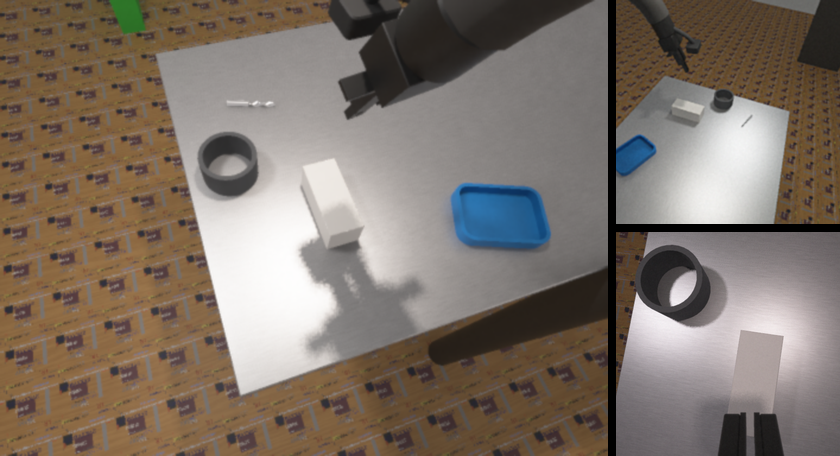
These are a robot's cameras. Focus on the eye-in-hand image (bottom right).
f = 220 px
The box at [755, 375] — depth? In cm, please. 25.8
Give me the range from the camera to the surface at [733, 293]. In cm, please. 32.2
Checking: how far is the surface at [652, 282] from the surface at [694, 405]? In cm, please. 19.0
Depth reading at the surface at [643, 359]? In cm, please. 33.3
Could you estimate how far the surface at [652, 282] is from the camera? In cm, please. 32.2
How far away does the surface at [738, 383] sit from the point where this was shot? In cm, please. 26.0
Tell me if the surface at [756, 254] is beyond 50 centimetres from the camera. no
